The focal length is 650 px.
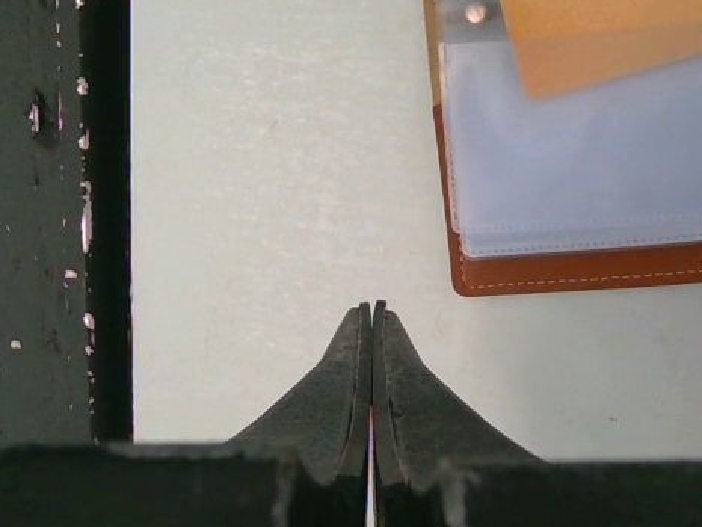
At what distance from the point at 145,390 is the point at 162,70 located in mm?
112

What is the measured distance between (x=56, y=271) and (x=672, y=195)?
20.1 cm

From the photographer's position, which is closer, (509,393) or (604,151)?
(604,151)

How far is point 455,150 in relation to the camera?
18.0cm

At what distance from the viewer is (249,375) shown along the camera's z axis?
0.739 feet

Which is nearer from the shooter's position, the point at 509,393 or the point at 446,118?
the point at 446,118

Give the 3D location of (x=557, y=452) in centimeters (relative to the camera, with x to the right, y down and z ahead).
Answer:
(6.6, 6.0, 20.5)

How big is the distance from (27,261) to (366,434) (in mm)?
193

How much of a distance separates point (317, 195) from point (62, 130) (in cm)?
8.9

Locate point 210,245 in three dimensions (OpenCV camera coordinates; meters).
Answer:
(-0.046, -0.006, 0.217)

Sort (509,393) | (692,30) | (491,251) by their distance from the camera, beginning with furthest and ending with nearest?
(509,393), (491,251), (692,30)

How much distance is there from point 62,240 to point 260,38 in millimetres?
99

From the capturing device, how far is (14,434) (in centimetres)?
25.3

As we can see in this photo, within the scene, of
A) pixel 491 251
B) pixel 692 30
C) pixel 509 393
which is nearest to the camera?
pixel 692 30

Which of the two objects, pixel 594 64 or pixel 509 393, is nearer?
pixel 594 64

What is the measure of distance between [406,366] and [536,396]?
0.111 m

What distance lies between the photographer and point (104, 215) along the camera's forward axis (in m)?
0.224

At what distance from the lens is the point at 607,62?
0.537 feet

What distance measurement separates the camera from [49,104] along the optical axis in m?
0.217

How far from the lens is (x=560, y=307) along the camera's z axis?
19.3cm

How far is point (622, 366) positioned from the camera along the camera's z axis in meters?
0.193

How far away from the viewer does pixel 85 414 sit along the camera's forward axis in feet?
0.798

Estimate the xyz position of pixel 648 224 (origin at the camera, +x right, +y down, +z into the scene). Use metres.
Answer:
(0.083, -0.011, 0.177)
